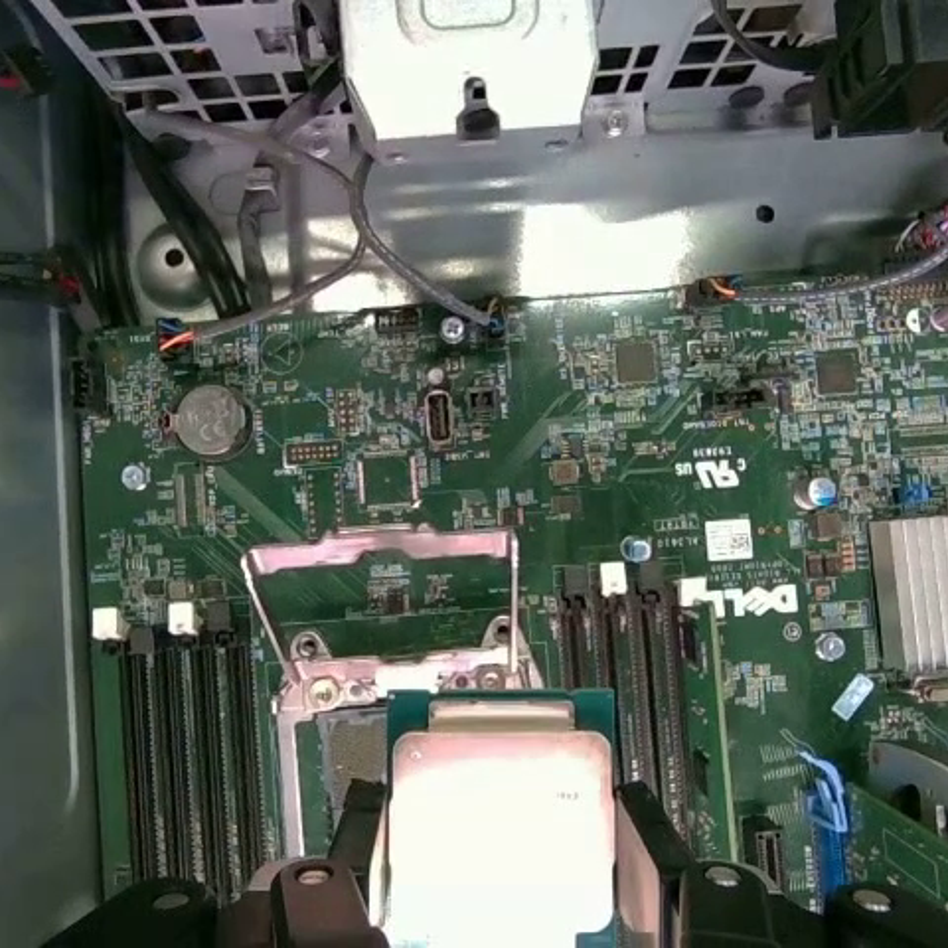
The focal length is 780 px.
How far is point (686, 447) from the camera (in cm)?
22.5
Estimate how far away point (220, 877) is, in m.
0.217
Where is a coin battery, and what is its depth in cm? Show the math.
Location: (212, 419)
Opposite edges: (192, 390), (235, 454)
Size in pixels = sqrt((235 - 192)^2 + (454 - 390)^2) = 77 px
Actual size ≈ 2.2 cm
Depth = focal length * actual size / size in pixels = 780 * 2.2 / 77 = 22.3 cm
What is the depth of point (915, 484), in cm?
22.1
